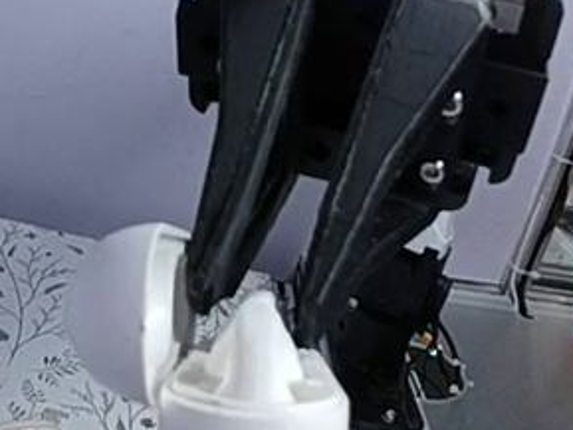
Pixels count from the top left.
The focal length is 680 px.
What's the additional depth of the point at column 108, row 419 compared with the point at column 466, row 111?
12.8 inches
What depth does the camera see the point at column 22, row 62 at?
27.9 inches
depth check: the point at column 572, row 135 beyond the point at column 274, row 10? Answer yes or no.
yes
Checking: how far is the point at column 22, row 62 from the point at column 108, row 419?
16.6 inches
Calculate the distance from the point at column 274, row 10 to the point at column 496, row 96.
2.7 inches
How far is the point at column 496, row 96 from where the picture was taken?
6.8 inches
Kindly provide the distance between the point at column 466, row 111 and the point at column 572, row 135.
27.2 inches
